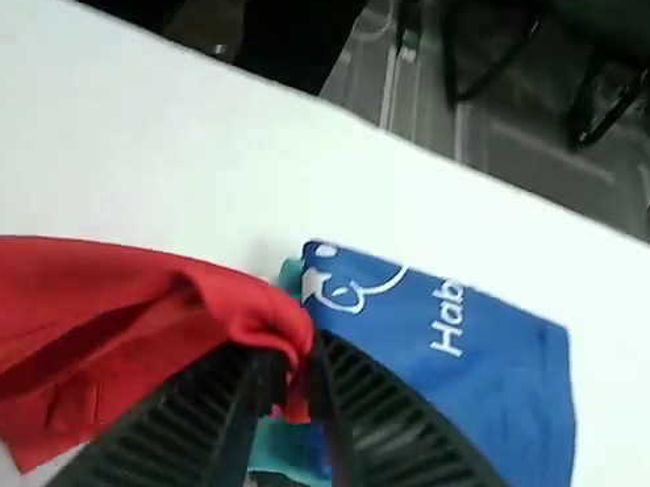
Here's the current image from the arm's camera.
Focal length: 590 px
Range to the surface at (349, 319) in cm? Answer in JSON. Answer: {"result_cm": 30.9}
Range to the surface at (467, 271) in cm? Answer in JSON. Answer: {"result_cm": 45.3}
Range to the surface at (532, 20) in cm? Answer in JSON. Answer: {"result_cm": 140.4}
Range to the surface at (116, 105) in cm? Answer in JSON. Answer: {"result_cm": 41.9}
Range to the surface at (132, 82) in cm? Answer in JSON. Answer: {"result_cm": 43.4}
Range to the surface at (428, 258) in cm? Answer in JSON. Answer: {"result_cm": 44.7}
